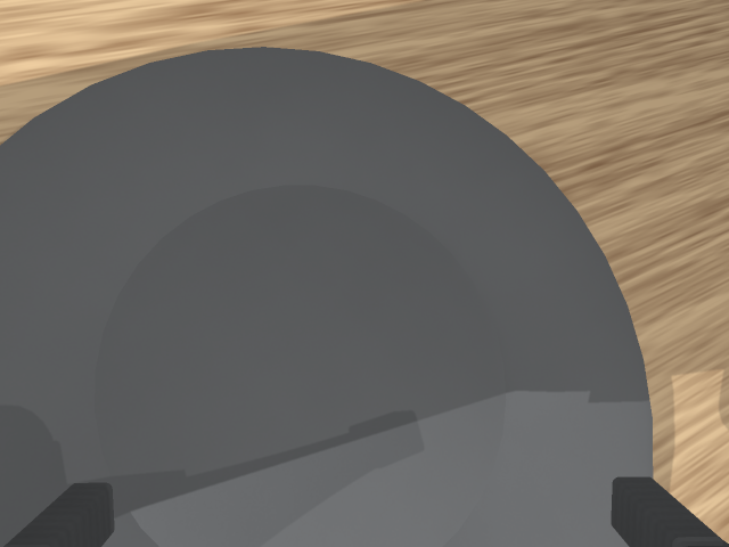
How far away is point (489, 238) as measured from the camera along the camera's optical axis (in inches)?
8.09

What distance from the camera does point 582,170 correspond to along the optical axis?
24.2 cm

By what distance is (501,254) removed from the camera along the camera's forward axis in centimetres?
20.5

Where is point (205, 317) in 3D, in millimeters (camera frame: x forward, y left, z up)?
(172, 51, -14)

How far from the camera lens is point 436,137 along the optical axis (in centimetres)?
20.9

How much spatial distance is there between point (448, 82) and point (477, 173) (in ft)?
0.18

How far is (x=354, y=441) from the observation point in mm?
172

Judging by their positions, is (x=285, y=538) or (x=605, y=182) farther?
(x=605, y=182)

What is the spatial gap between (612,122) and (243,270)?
0.628 ft

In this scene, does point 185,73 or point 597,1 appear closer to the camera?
point 185,73

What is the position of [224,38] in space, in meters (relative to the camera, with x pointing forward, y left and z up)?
(0.214, 0.056, 0.094)

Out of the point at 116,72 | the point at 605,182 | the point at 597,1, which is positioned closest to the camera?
the point at 116,72

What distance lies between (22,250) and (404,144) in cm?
13.3

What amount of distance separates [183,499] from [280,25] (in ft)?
0.60

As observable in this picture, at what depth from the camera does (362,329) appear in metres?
0.18

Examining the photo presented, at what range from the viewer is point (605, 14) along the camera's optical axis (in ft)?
0.93

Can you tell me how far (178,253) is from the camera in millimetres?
176
